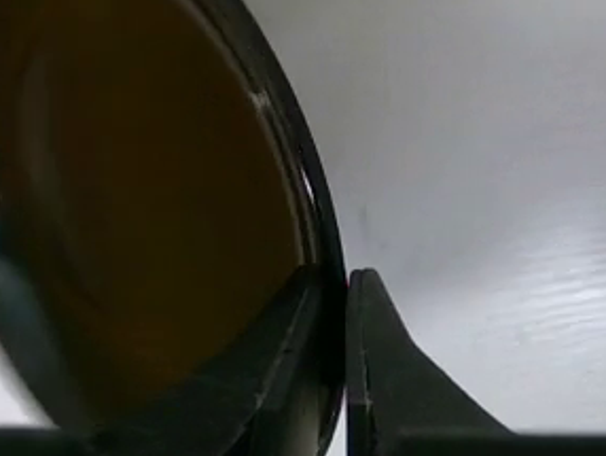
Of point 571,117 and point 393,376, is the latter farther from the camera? no
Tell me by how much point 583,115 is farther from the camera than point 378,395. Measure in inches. 4.9
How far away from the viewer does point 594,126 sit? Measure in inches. 8.4
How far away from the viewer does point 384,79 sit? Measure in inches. 8.4
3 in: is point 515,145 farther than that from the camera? yes
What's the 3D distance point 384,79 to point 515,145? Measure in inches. 1.5
